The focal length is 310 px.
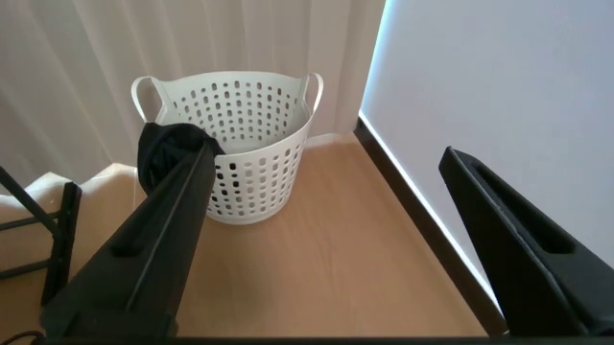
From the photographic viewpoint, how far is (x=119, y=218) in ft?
3.118

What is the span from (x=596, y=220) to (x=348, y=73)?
746 millimetres

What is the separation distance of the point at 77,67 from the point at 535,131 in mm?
1061

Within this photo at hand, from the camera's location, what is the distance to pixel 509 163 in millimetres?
651

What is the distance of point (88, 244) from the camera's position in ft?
2.912

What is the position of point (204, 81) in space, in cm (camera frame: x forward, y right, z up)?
(93.8, -30.0, 26.9)

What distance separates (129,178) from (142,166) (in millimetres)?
454

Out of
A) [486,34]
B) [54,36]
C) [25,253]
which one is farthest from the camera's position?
[25,253]

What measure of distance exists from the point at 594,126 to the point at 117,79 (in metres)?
1.025

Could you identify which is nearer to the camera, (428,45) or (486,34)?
(486,34)

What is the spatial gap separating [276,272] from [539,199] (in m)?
0.632

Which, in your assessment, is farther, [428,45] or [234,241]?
[234,241]

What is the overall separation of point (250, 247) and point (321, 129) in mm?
525

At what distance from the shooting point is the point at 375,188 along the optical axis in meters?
1.088

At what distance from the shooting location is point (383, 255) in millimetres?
916

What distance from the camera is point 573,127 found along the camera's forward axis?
52.3 cm

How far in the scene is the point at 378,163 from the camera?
3.747 feet

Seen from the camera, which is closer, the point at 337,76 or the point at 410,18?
the point at 410,18

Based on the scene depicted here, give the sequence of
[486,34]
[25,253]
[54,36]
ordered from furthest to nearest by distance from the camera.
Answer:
[25,253] > [54,36] > [486,34]

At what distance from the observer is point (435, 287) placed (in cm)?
86.0

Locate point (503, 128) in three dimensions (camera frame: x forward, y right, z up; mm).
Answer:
(648, 411, 89)

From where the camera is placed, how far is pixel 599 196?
508 mm

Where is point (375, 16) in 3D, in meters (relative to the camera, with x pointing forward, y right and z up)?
(0.910, 0.204, 0.452)
